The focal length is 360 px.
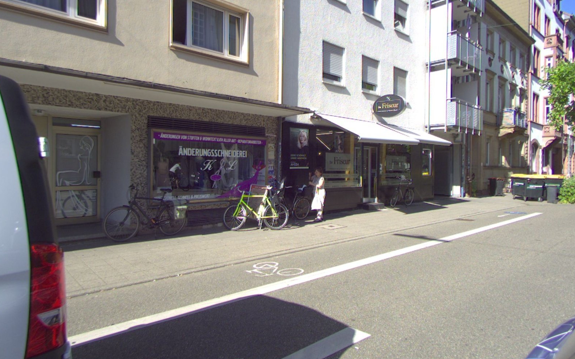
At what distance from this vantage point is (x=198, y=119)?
8513mm

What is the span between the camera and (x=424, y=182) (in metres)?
16.7

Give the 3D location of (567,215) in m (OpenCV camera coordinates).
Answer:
(9.56, 1.17, 13.22)

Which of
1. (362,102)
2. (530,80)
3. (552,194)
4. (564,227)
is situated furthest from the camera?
(530,80)

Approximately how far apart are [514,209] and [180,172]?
530 inches

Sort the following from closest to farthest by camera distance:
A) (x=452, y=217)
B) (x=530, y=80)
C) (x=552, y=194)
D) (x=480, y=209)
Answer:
(x=452, y=217)
(x=480, y=209)
(x=552, y=194)
(x=530, y=80)

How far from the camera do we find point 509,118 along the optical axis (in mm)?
23269

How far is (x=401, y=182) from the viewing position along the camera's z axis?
14.6 meters

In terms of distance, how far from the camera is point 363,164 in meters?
13.4

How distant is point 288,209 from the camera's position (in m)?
9.13

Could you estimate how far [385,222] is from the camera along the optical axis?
10842mm

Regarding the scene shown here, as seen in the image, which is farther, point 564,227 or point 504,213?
point 504,213

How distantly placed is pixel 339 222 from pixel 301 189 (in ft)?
4.65

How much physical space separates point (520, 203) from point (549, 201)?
2509mm

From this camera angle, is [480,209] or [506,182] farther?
[506,182]

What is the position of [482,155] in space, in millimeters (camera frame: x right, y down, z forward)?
(11253, -1361, 21918)

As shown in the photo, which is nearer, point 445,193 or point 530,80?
point 445,193

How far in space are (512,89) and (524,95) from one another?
3.78 meters

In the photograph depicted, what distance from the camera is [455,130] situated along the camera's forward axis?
61.4 feet

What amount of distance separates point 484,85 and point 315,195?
53.6 ft

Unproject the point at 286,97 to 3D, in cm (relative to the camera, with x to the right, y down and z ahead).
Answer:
(-3, -234, 1059)

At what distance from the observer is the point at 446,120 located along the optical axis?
53.6ft

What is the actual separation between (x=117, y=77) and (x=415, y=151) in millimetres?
12865
